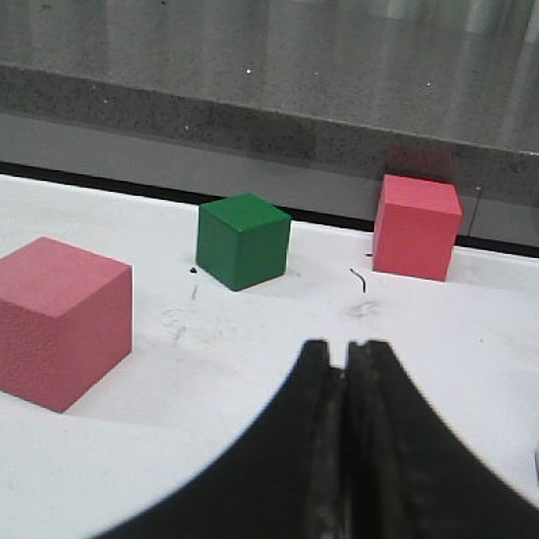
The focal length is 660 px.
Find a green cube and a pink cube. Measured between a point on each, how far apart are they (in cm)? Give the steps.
Green cube: pixel (242, 237), depth ≈ 44.7 cm
Pink cube: pixel (47, 311), depth ≈ 31.7 cm
Difference across the image ≈ 7.9 cm
Depth difference = 44.7 − 31.7 = 13.0 cm
Total distance = √(difference across the image² + depth difference²) = √(7.9² + 13.0²) = 15.2 cm
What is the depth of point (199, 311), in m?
0.437
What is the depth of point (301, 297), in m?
0.471
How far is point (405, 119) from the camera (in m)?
0.578
